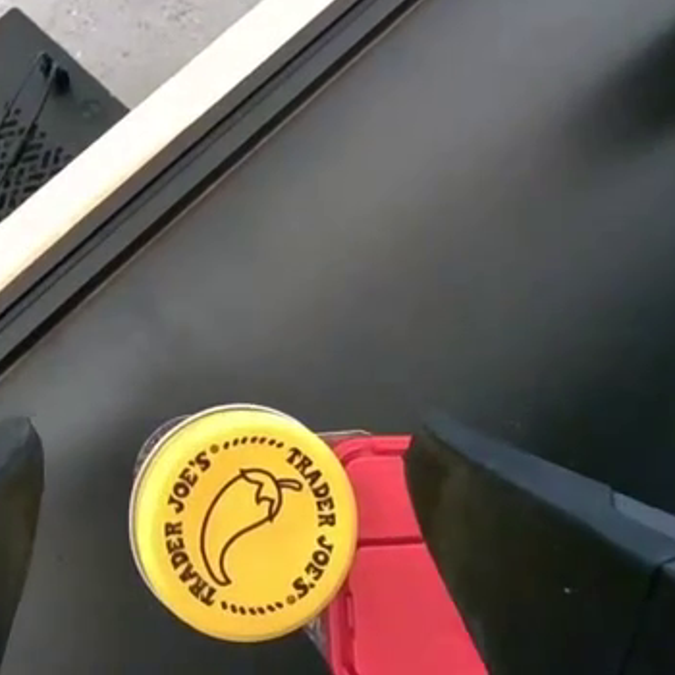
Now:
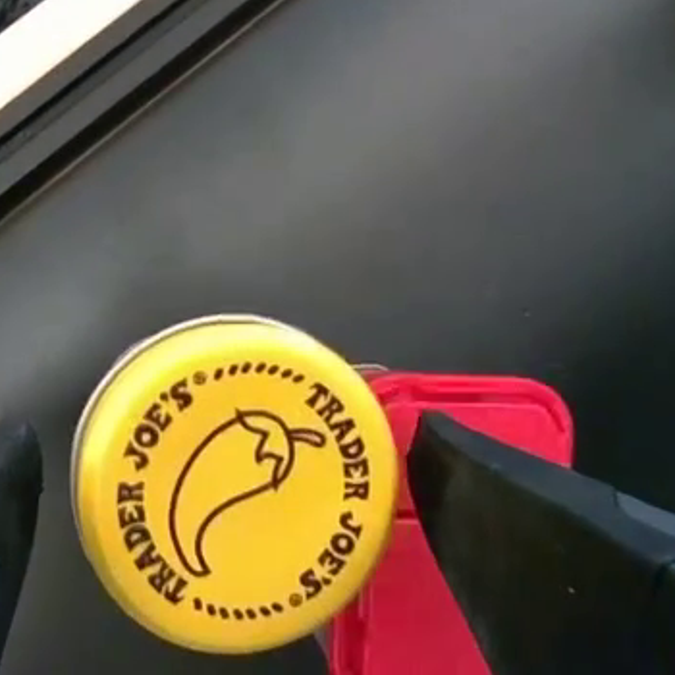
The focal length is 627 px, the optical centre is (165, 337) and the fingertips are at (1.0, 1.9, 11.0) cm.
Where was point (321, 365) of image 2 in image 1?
[295, 435]
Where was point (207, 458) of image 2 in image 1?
[223, 502]
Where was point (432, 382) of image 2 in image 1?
[385, 441]
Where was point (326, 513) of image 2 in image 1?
[307, 537]
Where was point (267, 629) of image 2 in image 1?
[272, 622]
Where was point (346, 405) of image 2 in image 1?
[314, 461]
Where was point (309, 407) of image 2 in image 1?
[289, 464]
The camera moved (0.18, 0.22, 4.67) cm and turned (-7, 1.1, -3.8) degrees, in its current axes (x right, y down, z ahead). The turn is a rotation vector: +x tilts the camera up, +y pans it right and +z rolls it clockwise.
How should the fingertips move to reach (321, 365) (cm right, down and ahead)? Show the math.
Same point in image 1: (295, 435)
Lens distortion: small
With the camera's turn undone = (295, 435) rotated by (7, -1.1, 3.8) degrees = (277, 365)
Shift in x = 277 − 321 = -44 px
Pixels from centre = 277 − 165 = 112 px
Depth = (focal length × move right − pixels from centre × move ahead) ÷ shift = (627 × 0.18 − 112 × 4.67) ÷ (-44) = (112.86 − 523.04) ÷ (-44) = -410.18 ÷ (-44) = 9.3 cm
Right of the camera = (x − centre x) × depth ÷ focal length = (321 − 165) × 9.3 ÷ 627 = 2.3 cm
Down from the camera = (y − centre y) × depth ÷ focal length = (365 − 337) × 9.3 ÷ 627 = 0.4 cm
Offset = (right, down, depth) − fingertips = (2.3, 0.4, 9.3) − (1.0, 1.9, 11.0) = (1.3, -1.5, -1.7) cm
If I closed now, would that point be between the fingertips? no
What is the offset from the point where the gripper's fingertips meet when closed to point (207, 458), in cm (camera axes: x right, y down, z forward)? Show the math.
Same point in image 1: (223, 502)
Lens distortion: small
With the camera's turn undone = (223, 502) rotated by (7, -1.1, 3.8) degrees = (201, 425)
Shift in y = 425 − 458 = -33 px
Pixels from centre = 425 − 337 = 88 px
Depth = (focal length × move down − pixels from centre × move ahead) ÷ shift = (627 × 0.22 − 88 × 4.67) ÷ (-33) = (137.94 − 410.96) ÷ (-33) = -273.02 ÷ (-33) = 8.3 cm
Right of the camera = (x − centre x) × depth ÷ focal length = (207 − 165) × 8.3 ÷ 627 = 0.6 cm
Down from the camera = (y − centre y) × depth ÷ focal length = (458 − 337) × 8.3 ÷ 627 = 1.6 cm
Offset = (right, down, depth) − fingertips = (0.6, 1.6, 8.3) − (1.0, 1.9, 11.0) = (-0.4, -0.3, -2.7) cm
If I closed now, would that point be between the fingertips? maybe
